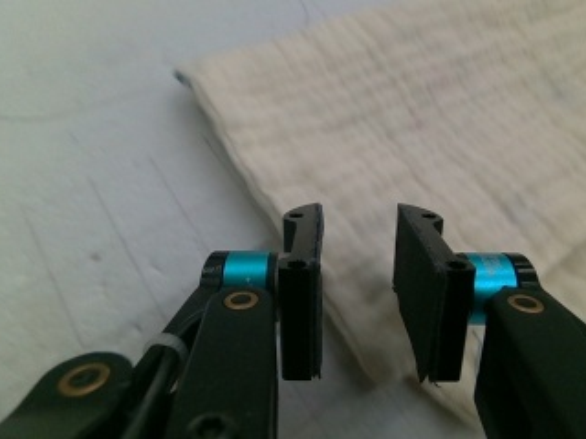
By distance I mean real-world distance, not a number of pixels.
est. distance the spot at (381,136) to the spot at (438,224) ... 7 cm
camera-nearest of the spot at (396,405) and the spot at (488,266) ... The spot at (488,266)
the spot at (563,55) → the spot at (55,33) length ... 25 cm
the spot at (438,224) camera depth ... 9 cm
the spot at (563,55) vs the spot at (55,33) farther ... The spot at (563,55)
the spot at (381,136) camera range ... 16 cm
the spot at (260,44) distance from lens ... 17 cm
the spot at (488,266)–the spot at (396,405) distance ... 5 cm
